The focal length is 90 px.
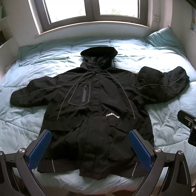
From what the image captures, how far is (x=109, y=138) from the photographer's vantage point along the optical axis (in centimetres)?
29.7

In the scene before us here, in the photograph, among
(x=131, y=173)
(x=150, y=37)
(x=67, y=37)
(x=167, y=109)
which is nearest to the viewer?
(x=131, y=173)

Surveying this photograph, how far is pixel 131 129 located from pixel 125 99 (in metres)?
0.153

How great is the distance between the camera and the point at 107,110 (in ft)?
1.369

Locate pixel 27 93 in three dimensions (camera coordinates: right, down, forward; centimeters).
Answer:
(-46.8, -3.5, 49.2)

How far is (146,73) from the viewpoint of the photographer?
46.9 cm

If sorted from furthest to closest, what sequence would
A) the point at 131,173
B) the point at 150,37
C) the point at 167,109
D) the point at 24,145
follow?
the point at 150,37, the point at 167,109, the point at 24,145, the point at 131,173

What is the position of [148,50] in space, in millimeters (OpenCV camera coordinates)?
(485, -453, 704)

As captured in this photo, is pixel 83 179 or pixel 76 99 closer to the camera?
pixel 83 179

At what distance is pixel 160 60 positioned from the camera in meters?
0.566

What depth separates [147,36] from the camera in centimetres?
74.6

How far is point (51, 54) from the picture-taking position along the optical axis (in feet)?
2.515

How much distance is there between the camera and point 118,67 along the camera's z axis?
24.60 inches

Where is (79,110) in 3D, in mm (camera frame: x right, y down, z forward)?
(-87, 59, 422)

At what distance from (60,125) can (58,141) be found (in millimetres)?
90

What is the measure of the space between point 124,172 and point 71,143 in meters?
0.218

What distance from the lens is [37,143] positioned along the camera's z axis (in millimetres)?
73

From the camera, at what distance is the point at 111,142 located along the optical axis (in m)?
0.290

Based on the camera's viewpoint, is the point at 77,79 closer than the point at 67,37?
Yes

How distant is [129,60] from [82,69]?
1.200 feet

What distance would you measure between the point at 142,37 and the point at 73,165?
1188mm

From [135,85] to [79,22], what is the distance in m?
0.876

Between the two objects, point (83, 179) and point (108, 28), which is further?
point (108, 28)
